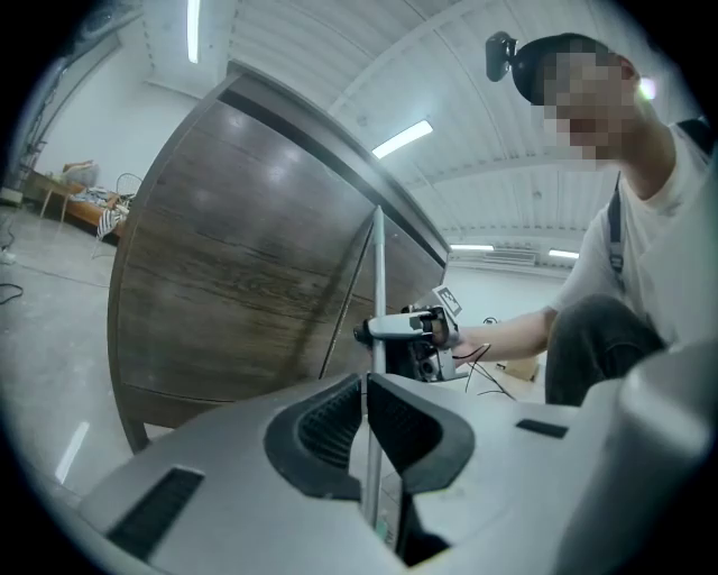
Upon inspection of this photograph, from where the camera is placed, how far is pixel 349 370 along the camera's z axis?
1.280ft

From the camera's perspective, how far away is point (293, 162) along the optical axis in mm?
224

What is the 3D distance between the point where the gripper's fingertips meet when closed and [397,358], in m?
0.145

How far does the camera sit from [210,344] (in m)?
0.196

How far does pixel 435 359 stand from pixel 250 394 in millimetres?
323

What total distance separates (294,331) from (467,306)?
15.841 feet

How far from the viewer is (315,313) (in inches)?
12.09

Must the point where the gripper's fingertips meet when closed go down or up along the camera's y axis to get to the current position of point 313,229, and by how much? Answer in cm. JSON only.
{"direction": "up", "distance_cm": 15.6}

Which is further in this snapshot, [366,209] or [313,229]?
[366,209]

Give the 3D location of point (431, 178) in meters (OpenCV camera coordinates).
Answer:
(1.209, -1.948, 2.511)

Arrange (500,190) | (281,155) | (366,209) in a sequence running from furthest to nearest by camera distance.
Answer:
(500,190) > (366,209) > (281,155)

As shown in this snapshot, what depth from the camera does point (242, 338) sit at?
0.229 m

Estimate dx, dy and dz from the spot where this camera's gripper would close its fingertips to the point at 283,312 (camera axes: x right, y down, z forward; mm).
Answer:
(-140, -14, 157)

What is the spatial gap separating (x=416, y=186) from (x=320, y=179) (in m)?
3.258

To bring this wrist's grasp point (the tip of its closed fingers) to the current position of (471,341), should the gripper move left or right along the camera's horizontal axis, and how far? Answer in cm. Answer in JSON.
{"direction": "right", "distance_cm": 18.8}

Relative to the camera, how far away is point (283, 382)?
0.934ft

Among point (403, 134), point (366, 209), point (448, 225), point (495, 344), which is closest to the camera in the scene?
point (495, 344)

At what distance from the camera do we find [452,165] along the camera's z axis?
6.834 ft

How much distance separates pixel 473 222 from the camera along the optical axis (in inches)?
122.26

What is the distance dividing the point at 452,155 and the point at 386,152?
977 mm

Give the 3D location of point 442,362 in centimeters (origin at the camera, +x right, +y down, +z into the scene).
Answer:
(11.8, 10.7, 22.3)

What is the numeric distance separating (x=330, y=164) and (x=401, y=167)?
311.9 cm

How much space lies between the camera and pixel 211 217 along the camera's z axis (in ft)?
0.568

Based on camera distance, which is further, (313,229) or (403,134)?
(403,134)

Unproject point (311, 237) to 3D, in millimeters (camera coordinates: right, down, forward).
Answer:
(-86, -89, 274)

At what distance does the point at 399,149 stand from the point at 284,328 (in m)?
3.060
